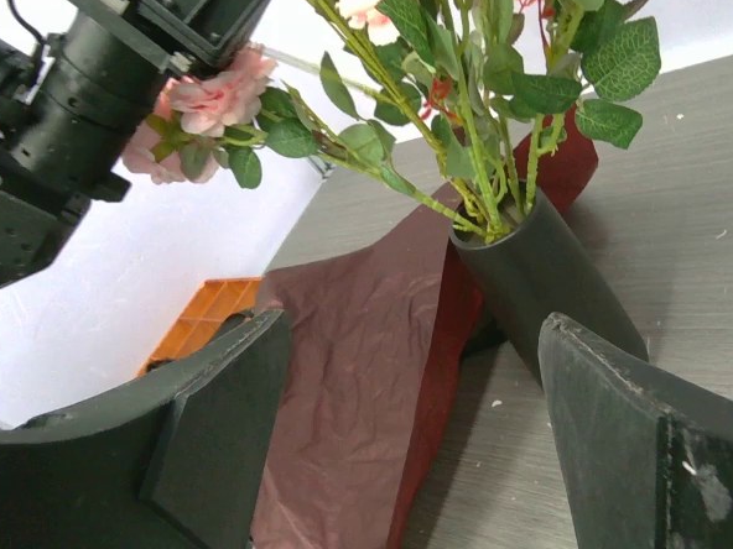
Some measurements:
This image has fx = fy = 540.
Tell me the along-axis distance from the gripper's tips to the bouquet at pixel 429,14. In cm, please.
16.1
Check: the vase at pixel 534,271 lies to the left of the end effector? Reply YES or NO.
NO
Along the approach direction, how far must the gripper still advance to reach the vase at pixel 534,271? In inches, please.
5.6
